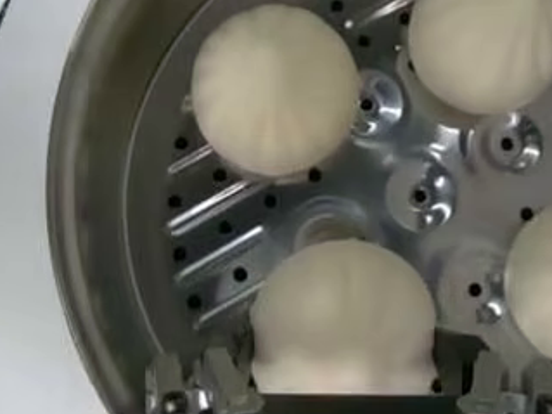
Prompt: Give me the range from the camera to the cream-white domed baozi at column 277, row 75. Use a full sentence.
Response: The z-distance from the camera to the cream-white domed baozi at column 277, row 75 is 234 mm.

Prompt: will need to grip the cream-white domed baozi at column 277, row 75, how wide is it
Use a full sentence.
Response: The cream-white domed baozi at column 277, row 75 is approximately 71 mm in width.

